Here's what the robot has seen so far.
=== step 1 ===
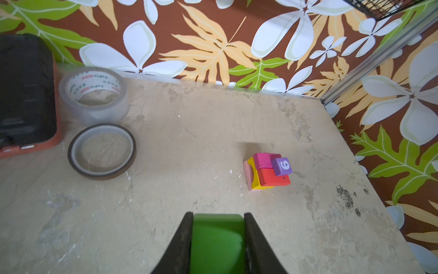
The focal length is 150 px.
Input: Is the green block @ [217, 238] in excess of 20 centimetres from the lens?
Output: no
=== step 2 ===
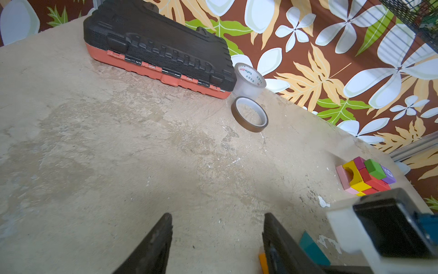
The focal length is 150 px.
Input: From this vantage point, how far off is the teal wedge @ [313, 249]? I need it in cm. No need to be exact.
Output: 21
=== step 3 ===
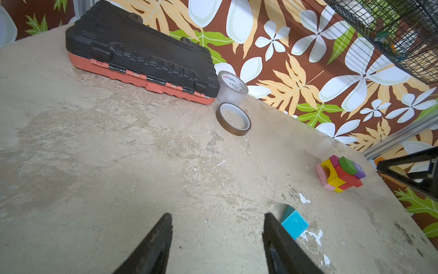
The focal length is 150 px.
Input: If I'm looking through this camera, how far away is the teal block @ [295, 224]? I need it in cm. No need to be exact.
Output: 25
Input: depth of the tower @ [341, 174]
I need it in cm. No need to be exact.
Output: 36
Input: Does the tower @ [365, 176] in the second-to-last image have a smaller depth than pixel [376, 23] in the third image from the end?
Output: yes
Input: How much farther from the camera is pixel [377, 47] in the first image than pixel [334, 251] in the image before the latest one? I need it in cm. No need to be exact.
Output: 25
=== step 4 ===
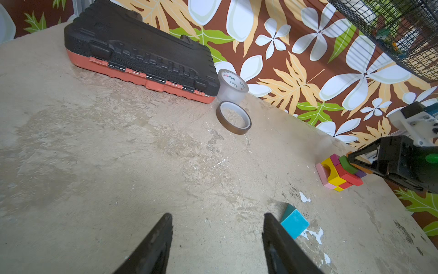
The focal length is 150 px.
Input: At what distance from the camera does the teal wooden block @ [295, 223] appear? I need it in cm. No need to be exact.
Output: 25
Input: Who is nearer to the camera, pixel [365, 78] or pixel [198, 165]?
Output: pixel [198, 165]
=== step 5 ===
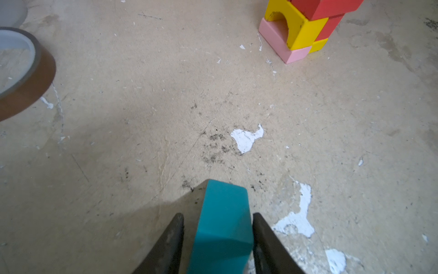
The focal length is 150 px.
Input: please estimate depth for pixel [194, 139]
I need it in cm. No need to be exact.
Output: 13
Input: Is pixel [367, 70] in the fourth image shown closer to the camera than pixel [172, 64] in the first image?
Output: no
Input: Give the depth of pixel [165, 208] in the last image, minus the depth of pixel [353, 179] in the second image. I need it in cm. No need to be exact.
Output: -24
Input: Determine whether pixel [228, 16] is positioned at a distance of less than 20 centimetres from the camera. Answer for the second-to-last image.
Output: no
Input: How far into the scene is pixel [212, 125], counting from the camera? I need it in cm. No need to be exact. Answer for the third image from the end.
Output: 34
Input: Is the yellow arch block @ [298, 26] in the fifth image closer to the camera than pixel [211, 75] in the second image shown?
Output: yes
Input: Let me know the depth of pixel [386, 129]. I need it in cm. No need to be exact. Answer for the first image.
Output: 52
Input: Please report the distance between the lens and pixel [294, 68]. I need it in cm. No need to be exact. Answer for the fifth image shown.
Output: 17
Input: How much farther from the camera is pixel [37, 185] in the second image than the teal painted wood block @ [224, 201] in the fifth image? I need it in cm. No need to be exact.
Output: 5
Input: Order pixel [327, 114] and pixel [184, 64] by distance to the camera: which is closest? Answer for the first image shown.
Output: pixel [184, 64]
